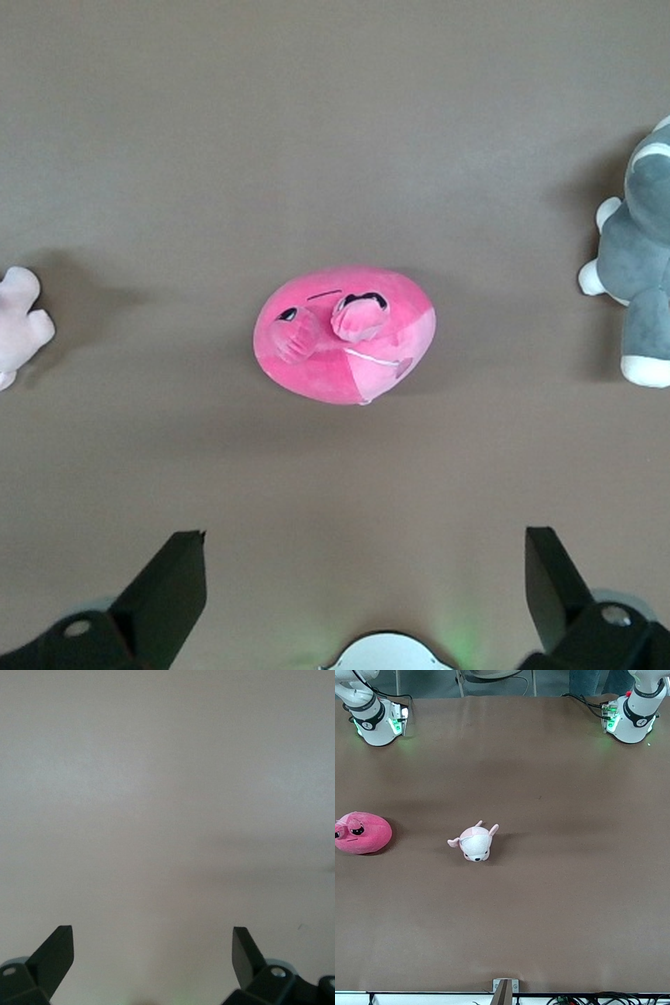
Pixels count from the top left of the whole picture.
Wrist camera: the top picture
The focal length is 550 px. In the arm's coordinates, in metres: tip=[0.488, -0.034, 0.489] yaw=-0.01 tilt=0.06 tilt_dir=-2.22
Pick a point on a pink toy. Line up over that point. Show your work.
Pink toy: pixel (345, 334)
Spot straight below the gripper: (401, 338)
Gap right in the picture ≈ -0.046 m
Gap up in the picture ≈ 0.015 m
Picture right, in the arm's axes = (cos(yaw), sin(yaw)) = (cos(-0.01), sin(-0.01)) = (1.000, -0.010)
Picture up, in the arm's axes = (-sin(yaw), cos(yaw)) = (0.010, 1.000)
Move = gap right × picture right + gap up × picture up = -0.046 × (1.000, -0.010) + 0.015 × (0.010, 1.000) = (-0.046, 0.015) m
Target = tip + move = (0.488, -0.034) + (-0.046, 0.015) = (0.442, -0.019) m
Distance to move = √((-0.046)² + 0.015²) = 0.048 m
Lined up before moving (within 0.02 m)? 0.048 ≥ 0.02, so no
